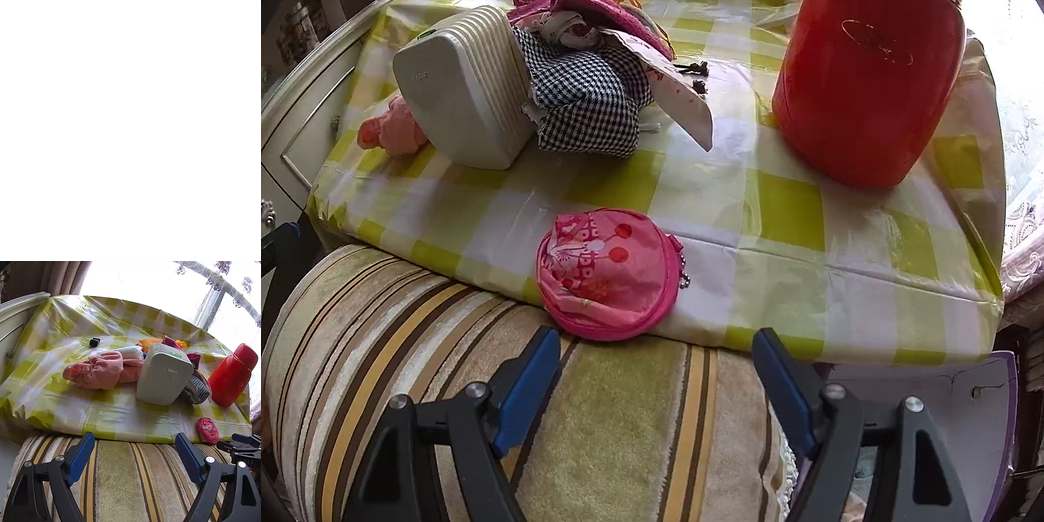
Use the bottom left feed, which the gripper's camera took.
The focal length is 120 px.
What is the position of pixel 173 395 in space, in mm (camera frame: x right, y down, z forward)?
(88, 8, 247)

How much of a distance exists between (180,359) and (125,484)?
0.201 m

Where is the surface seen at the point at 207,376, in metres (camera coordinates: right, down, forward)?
(0.349, -0.071, 0.482)

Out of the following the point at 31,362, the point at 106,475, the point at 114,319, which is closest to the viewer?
the point at 106,475

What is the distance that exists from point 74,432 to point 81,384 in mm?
97

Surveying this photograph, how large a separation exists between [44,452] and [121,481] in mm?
124

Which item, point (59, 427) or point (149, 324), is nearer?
point (59, 427)

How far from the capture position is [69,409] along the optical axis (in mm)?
209

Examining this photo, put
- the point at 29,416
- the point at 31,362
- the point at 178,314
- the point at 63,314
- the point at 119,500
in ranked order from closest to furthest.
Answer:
the point at 119,500 < the point at 29,416 < the point at 31,362 < the point at 63,314 < the point at 178,314

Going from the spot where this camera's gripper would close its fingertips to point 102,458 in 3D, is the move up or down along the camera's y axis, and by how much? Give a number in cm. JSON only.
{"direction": "down", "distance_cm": 4.5}

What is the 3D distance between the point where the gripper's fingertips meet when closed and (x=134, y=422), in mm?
100

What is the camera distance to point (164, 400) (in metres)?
0.261

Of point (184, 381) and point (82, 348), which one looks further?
point (82, 348)

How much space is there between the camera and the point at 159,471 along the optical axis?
0.134 m

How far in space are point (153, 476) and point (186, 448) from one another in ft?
0.250

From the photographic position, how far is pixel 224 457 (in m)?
0.173

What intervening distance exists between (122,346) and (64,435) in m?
0.378

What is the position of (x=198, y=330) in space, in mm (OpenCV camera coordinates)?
(405, -374, 601)

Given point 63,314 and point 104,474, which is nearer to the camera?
point 104,474

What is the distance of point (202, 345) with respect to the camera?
0.588 m

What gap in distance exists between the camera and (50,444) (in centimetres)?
15.8

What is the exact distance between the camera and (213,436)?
21.5 cm

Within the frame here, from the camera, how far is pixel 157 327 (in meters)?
0.580

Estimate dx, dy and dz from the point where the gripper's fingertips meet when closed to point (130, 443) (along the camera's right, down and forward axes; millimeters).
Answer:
(-4, 46, 71)

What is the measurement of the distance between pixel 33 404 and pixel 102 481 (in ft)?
0.628

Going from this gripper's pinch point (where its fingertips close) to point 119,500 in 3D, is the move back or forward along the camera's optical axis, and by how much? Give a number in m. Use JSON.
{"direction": "back", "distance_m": 0.035}

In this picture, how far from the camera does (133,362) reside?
0.277 meters
